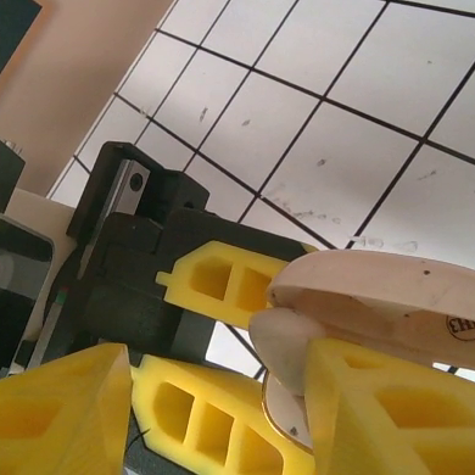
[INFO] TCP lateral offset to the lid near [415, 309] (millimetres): 36 to the right
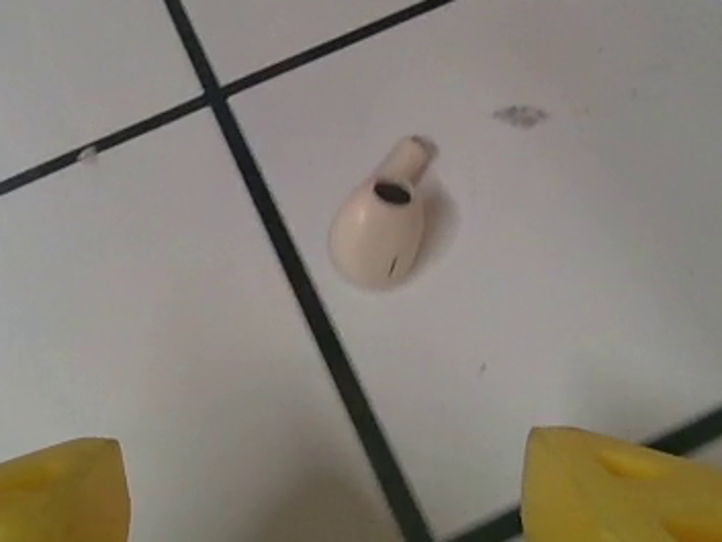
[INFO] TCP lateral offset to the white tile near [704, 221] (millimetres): 62 to the right
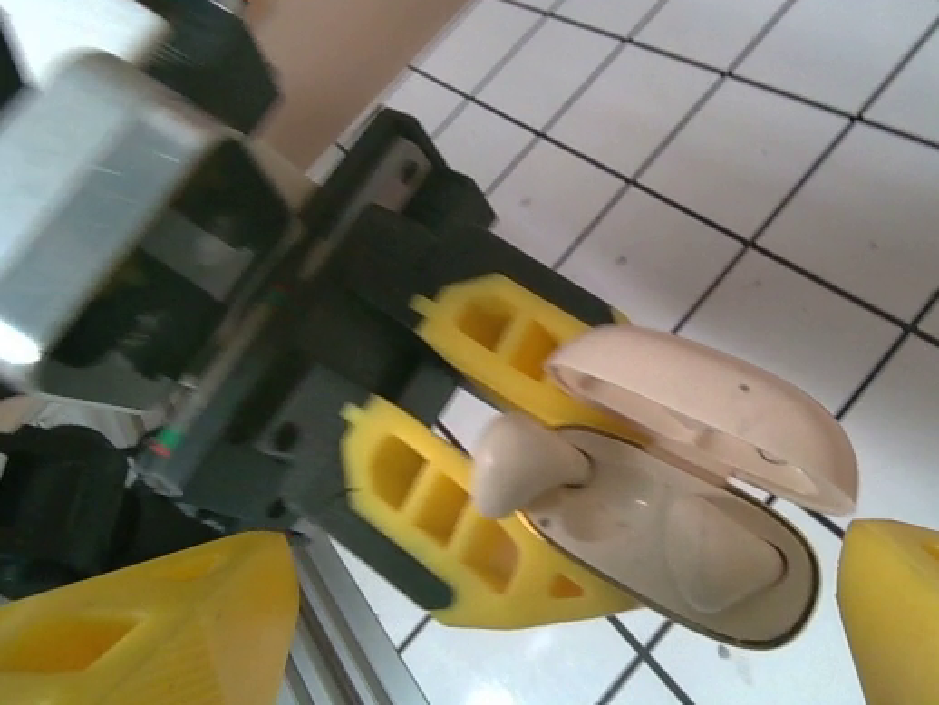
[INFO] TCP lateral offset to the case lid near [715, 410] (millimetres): 23 to the right
